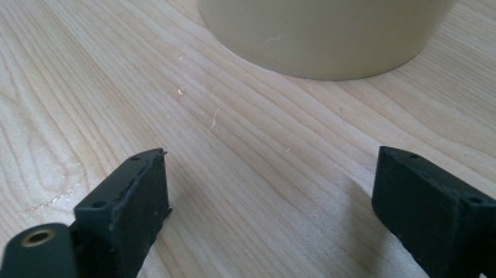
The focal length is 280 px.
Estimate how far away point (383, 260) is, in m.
0.094
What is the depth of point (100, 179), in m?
0.108
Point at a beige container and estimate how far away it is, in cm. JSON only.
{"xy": [326, 34], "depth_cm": 11.1}
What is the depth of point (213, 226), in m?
0.099
